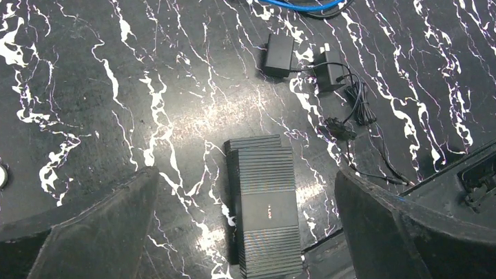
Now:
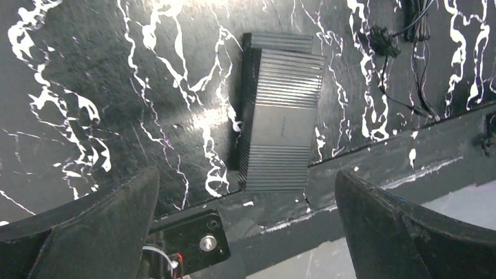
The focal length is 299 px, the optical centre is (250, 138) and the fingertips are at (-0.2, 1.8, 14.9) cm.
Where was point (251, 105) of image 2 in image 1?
[239, 197]
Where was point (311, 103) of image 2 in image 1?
[289, 185]
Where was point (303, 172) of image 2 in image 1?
[298, 251]
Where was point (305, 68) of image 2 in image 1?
[277, 158]
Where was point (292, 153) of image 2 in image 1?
[283, 234]
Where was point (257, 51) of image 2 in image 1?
[235, 152]
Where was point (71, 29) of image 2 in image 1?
[87, 162]
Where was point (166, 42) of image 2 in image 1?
[163, 159]
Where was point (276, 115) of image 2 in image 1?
[261, 201]
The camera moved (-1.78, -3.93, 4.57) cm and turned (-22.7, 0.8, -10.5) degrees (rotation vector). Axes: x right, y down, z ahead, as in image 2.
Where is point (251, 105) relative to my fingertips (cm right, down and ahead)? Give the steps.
Same point in image 1: (239, 197)
Lens distortion: small
With the camera's turn undone = (239, 197) rotated by (22.7, -0.8, 10.5) degrees = (235, 74)
Disparity in y = 74 - 105 = -31 px
Pixels from centre = 74 - 138 = -64 px
Depth = (focal length * move down - pixels from centre * move ahead) / disparity = (299 * (-3.93) - (-64) * 4.57) / (-31) = (-1175.07 - (-292.48)) / (-31) = -882.59 / (-31) = 28.5 cm
Right of the camera = (x - centre x) * depth / focal length = (251 - 250) * 28.5 / 299 = 0.1 cm
Down from the camera = (y - centre y) * depth / focal length = (105 - 138) * 28.5 / 299 = -3.1 cm
From the fingertips = (right, down, depth) - fingertips = (0.1, -3.1, 28.5) - (-0.2, 1.8, 14.9) = (0.3, -4.9, 13.6) cm
If I closed now, would that point be between the fingertips? no
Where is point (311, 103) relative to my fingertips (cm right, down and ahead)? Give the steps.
Same point in image 1: (289, 185)
Lens distortion: small
With the camera's turn undone = (289, 185) rotated by (22.7, -0.8, 10.5) degrees = (287, 72)
Disparity in y = 72 - 103 = -31 px
Pixels from centre = 72 - 138 = -66 px
Depth = (focal length * move down - pixels from centre * move ahead) / disparity = (299 * (-3.93) - (-66) * 4.57) / (-31) = (-1175.07 - (-301.62)) / (-31) = -873.45 / (-31) = 28.2 cm
Right of the camera = (x - centre x) * depth / focal length = (311 - 250) * 28.2 / 299 = 5.8 cm
Down from the camera = (y - centre y) * depth / focal length = (103 - 138) * 28.2 / 299 = -3.3 cm
From the fingertips = (right, down, depth) - fingertips = (5.8, -3.3, 28.2) - (-0.2, 1.8, 14.9) = (6.0, -5.1, 13.3) cm
If I closed now, would that point be between the fingertips? no
